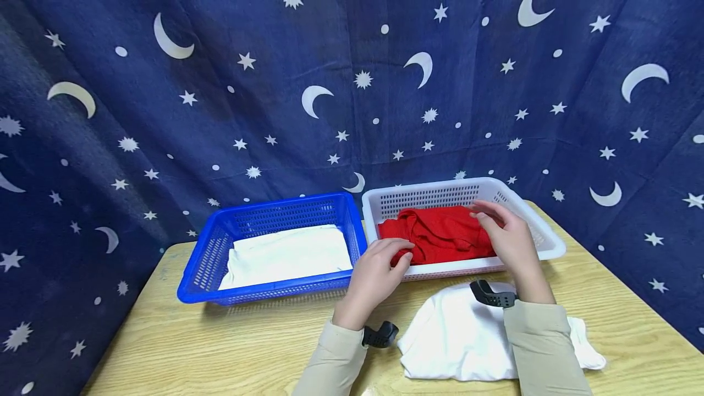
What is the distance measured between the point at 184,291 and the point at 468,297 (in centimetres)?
51.1

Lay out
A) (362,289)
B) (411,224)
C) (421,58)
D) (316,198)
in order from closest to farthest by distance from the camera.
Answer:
(362,289), (421,58), (411,224), (316,198)

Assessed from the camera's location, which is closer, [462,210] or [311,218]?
[462,210]

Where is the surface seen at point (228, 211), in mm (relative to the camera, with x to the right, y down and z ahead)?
(-298, 36, 632)

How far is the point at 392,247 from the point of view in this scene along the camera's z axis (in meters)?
0.420

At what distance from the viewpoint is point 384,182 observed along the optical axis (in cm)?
63.6

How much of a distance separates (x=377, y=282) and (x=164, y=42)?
53.6 centimetres

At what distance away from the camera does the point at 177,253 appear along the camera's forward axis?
68.0 centimetres

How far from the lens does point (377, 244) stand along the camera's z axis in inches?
17.01

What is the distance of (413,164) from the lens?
0.612 m

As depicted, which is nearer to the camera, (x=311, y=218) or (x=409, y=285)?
(x=409, y=285)

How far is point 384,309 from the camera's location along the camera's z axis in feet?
1.591

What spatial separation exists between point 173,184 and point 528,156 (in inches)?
33.51

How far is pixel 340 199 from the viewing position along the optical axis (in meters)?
0.651

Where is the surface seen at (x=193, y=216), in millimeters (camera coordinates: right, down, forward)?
(-399, 53, 656)

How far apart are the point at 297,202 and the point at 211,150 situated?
0.229 metres

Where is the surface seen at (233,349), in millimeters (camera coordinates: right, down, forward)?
(-213, 307, 470)

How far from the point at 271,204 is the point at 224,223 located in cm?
12.3

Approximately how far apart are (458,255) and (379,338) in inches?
10.34

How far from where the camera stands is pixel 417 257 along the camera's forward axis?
1.722ft

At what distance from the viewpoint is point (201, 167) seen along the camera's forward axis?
559mm

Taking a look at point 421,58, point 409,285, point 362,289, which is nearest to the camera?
point 362,289

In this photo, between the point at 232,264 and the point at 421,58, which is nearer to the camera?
the point at 421,58
